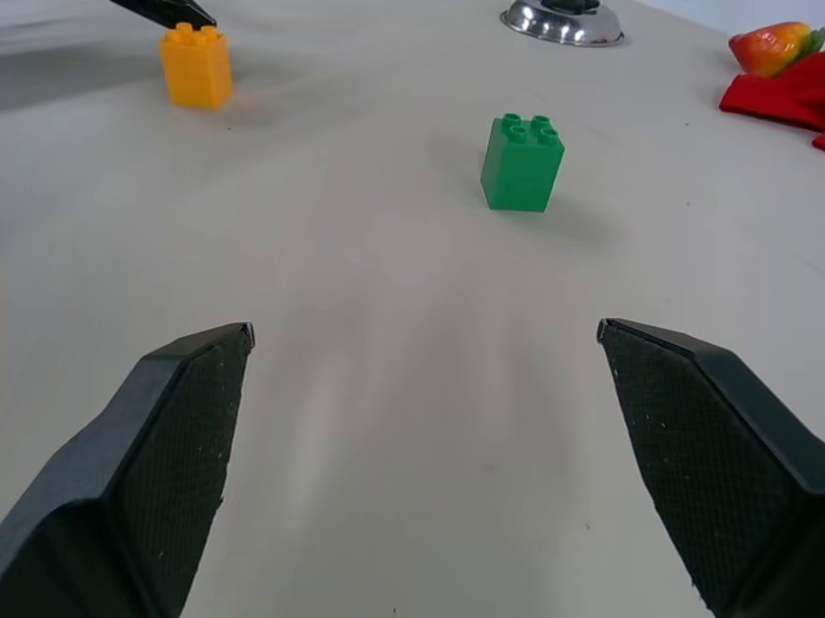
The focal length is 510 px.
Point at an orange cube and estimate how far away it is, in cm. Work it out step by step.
Pixel: (194, 57)
Edge pixels: (164, 71), (229, 61)
Apparent size = √((229 - 164)² + (71 - 61)²) = 66 px
Actual size ≈ 4.1 cm
Distance = focal length × actual size / apparent size = 510 × 4.1 / 66 = 31.7 cm
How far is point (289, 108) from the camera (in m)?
0.346
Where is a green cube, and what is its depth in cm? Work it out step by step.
Pixel: (525, 148)
Edge pixels: (512, 210), (531, 120)
Apparent size = √((531 - 512)² + (210 - 120)²) = 92 px
Actual size ≈ 4.9 cm
Distance = focal length × actual size / apparent size = 510 × 4.9 / 92 = 27.2 cm
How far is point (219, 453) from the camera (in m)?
0.084
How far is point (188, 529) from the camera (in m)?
0.071
